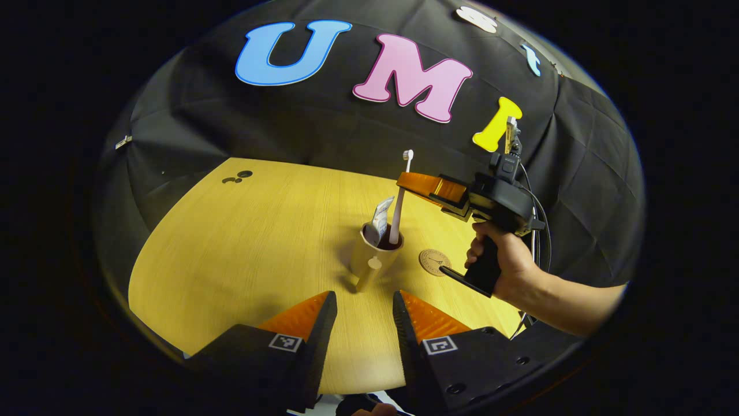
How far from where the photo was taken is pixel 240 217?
1.156ft

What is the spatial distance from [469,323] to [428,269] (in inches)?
7.02

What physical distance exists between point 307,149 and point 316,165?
75 millimetres

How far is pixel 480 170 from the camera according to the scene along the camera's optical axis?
713 mm

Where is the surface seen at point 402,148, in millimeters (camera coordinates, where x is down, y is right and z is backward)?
(-262, 118, -610)

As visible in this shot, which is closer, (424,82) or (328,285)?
(328,285)

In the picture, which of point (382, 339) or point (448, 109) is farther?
point (448, 109)

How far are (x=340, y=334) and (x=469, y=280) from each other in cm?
21.2

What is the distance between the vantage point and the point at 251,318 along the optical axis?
0.198 m

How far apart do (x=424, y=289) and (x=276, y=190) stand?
0.474 metres

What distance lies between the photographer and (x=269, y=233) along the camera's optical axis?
1.148 ft

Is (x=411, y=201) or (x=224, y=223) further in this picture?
(x=411, y=201)

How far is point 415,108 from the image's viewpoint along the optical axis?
1.610ft

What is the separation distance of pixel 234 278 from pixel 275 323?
0.240 metres

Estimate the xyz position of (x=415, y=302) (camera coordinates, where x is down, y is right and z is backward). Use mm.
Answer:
(76, 35, -122)

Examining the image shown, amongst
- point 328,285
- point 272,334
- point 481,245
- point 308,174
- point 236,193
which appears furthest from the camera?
point 308,174

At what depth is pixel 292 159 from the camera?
590mm

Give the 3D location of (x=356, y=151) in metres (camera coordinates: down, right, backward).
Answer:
(-0.241, -0.045, -0.604)

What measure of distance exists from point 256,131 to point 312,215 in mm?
391

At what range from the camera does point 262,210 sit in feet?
1.298

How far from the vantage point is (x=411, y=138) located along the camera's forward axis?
57.9 cm

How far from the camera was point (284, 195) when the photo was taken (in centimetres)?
46.4

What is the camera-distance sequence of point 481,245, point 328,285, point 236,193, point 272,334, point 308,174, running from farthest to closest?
1. point 308,174
2. point 236,193
3. point 328,285
4. point 481,245
5. point 272,334
